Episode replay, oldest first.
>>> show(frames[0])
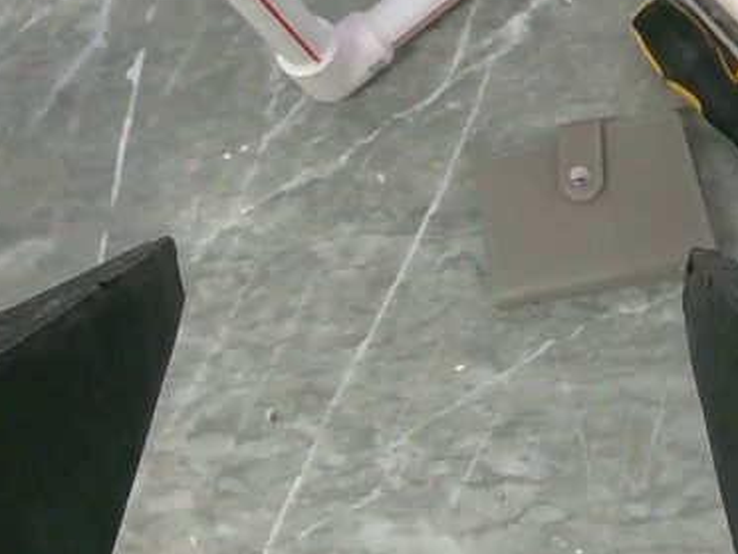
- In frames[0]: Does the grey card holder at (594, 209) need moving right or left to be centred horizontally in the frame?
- left
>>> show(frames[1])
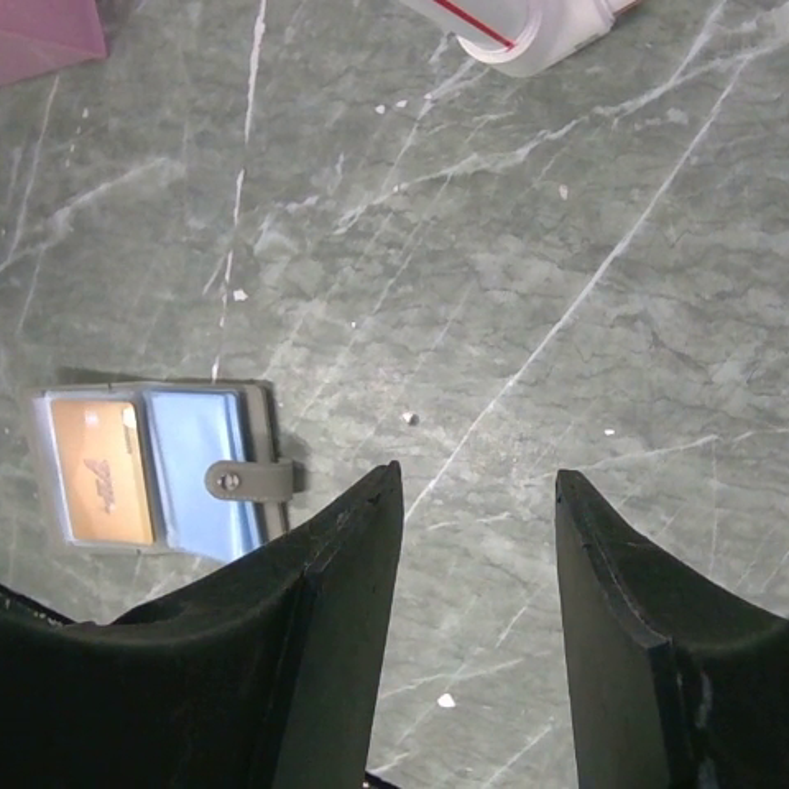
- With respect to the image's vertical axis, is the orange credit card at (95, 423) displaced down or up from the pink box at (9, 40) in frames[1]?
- down
